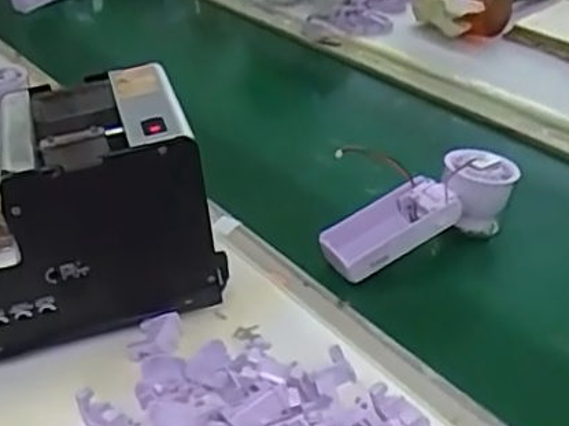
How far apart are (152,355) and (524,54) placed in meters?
0.62

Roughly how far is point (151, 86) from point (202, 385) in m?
0.21

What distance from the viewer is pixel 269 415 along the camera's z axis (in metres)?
0.46

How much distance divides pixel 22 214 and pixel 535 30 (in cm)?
68.1

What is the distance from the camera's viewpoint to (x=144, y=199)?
20.42 inches

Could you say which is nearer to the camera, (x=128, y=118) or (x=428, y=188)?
(x=128, y=118)

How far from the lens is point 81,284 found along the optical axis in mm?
531

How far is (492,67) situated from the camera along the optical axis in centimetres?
97.0

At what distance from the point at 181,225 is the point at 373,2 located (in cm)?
63.5

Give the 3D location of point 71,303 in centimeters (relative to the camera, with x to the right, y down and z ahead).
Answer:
(-14.5, 6.2, 53.8)

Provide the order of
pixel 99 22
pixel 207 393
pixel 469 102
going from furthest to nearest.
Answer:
1. pixel 99 22
2. pixel 469 102
3. pixel 207 393

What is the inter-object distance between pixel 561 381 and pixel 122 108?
359mm

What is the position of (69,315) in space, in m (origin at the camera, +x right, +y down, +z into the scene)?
(-0.148, 0.071, 0.543)

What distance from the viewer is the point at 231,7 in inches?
46.85

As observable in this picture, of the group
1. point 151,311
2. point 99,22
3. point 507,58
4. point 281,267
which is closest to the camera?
point 151,311

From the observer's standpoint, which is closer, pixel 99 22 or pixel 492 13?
pixel 492 13

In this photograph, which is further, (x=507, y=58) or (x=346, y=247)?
(x=507, y=58)

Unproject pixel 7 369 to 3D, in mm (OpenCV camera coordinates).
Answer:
(-191, 108, 541)

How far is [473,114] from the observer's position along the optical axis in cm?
84.0

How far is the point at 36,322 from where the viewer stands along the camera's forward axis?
540 millimetres

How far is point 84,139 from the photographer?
0.55 meters

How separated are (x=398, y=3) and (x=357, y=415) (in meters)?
0.77

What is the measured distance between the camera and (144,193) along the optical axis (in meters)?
0.52
